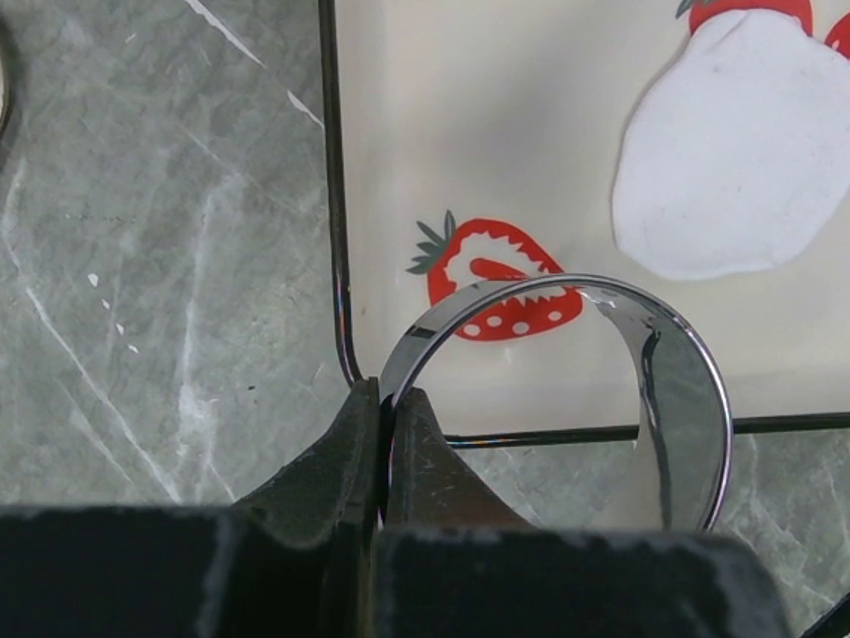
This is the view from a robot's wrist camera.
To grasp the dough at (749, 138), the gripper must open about 8.8 centimetres.
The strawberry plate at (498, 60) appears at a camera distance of 23.5 centimetres.
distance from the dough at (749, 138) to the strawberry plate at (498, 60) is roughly 10.0 centimetres
